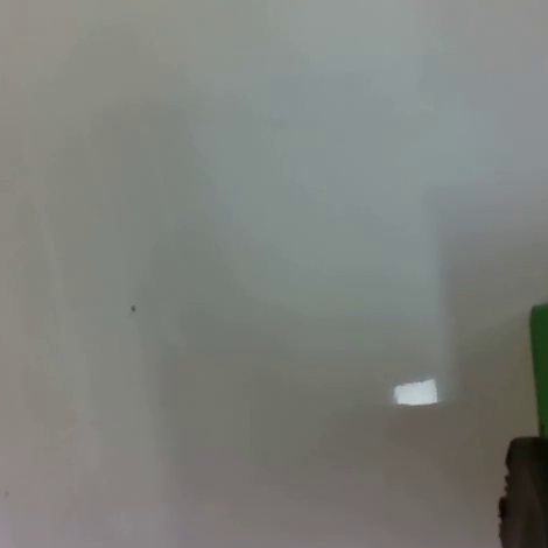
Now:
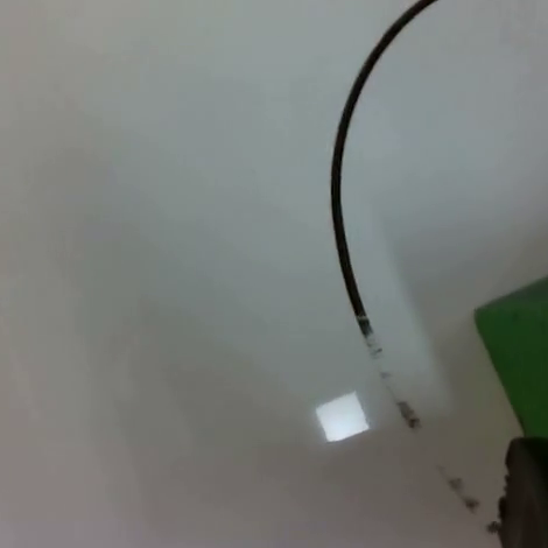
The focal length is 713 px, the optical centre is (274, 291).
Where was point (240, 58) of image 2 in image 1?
out of view
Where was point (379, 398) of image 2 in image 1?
out of view
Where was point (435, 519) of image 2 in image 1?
out of view
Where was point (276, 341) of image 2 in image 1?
out of view
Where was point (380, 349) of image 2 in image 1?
out of view
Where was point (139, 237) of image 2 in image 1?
out of view
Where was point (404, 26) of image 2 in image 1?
out of view
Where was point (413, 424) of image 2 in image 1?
out of view
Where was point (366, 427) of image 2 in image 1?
out of view
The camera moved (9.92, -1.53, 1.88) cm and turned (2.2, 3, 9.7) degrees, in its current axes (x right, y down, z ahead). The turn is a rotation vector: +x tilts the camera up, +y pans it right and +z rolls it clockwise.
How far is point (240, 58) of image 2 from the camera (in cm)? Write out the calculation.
Match in image 1: out of view, so can't triangulate
Depth ~ 14.4 cm
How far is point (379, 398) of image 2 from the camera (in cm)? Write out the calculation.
Match in image 1: out of view, so can't triangulate
Depth ~ 14.2 cm
